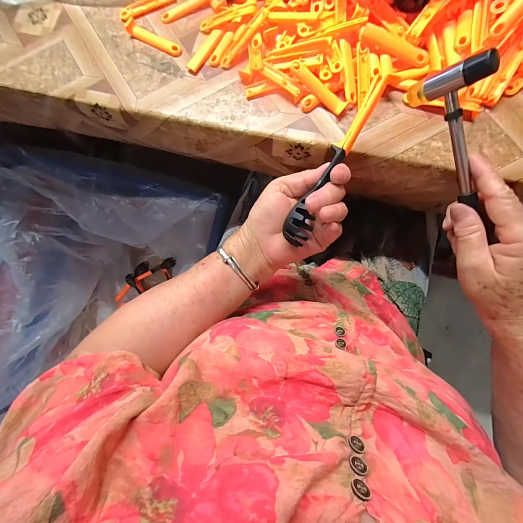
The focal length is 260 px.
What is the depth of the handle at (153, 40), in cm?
33.2
